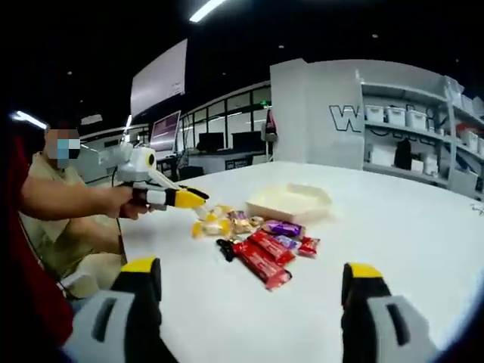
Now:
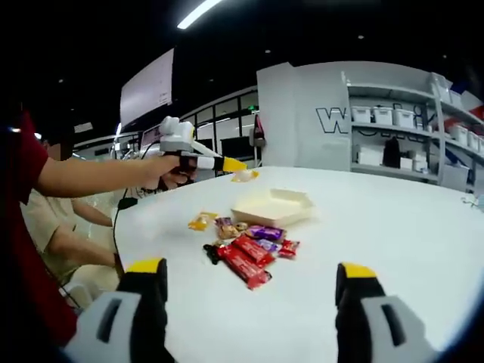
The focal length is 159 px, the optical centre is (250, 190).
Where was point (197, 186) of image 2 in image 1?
[210, 177]
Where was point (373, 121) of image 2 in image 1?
[386, 121]
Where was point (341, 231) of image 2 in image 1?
[359, 229]
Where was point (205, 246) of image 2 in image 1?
[218, 241]
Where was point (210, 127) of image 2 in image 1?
[221, 121]
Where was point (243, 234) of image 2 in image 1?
[259, 229]
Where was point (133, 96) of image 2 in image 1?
[144, 86]
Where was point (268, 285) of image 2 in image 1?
[287, 285]
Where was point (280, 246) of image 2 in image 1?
[300, 244]
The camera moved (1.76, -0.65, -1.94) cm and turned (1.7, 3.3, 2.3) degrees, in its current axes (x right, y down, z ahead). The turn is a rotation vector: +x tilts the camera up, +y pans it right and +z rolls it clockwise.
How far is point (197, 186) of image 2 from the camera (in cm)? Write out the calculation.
Same point in image 1: (210, 177)
Lens distortion: small
With the camera's turn undone = (210, 177) rotated by (-1.7, -3.3, -2.3) degrees = (200, 183)
Disparity in x = 200 - 197 = 3 px, too small to triangulate
Estimated depth: about 77.4 cm
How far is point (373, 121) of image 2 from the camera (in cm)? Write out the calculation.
Same point in image 1: (386, 121)
Lens distortion: too large to triangulate
Estimated depth: about 150.9 cm
